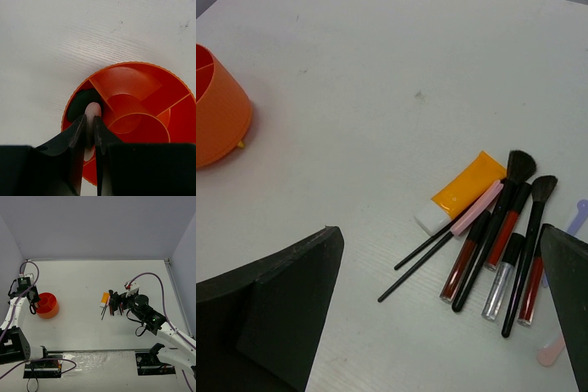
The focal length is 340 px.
How far ahead of your fingertips is the lilac spatula at (580,212), counting only the way the gripper faces, in centimeters? Write numbers in words. Answer: Thirteen centimetres.
Is the lilac spatula at (580,212) left or right of the gripper, and by how much, in centimeters? Write numbers in words. Answer: Right by fifteen centimetres.
After a 10 centimetres push forward along its pointing axis, is the end effector still shy of the orange-white tube at (463,191)? Answer: Yes.
to reach the orange-white tube at (463,191) do the jaws go right? Answer: Yes.
